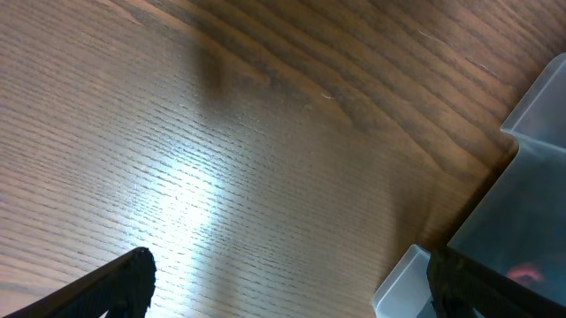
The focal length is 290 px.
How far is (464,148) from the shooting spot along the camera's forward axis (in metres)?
0.20

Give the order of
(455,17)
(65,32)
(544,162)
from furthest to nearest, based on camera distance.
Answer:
1. (544,162)
2. (455,17)
3. (65,32)

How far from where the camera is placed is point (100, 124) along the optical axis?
0.539ft

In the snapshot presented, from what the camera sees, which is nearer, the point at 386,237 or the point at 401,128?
the point at 401,128

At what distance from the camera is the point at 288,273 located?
0.698 ft

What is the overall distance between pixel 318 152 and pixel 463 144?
10.7 centimetres

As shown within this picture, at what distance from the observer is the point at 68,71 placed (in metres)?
0.15

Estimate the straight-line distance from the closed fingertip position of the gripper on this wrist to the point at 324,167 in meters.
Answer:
0.10

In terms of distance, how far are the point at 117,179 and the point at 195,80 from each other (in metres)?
0.08

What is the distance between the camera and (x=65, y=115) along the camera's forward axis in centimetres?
16.0

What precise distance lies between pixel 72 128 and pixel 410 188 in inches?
8.69

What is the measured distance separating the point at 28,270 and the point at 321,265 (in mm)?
195

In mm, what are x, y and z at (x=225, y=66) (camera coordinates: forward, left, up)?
(165, 34, 54)

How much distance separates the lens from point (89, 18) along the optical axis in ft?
0.49

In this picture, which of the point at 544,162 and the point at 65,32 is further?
the point at 544,162

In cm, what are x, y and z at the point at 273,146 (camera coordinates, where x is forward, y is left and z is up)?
(18.3, 0.7, 0.9)

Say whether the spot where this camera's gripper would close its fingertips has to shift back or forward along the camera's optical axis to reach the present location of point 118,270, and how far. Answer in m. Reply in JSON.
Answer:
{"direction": "back", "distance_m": 0.018}

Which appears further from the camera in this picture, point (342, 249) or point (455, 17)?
point (342, 249)

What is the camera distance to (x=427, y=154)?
201 millimetres

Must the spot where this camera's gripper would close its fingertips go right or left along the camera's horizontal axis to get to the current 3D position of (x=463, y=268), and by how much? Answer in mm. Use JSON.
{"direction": "right", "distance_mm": 48}

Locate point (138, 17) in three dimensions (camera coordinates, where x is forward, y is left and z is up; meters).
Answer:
(0.152, 0.078, 0.076)

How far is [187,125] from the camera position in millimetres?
171

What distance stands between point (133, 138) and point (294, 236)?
0.12 m

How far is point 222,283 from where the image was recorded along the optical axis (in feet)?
0.68

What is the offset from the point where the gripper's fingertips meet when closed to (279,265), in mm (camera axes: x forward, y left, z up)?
(114, 3, -44)

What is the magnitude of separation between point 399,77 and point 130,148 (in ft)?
0.56

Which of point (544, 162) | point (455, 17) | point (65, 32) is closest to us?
point (65, 32)
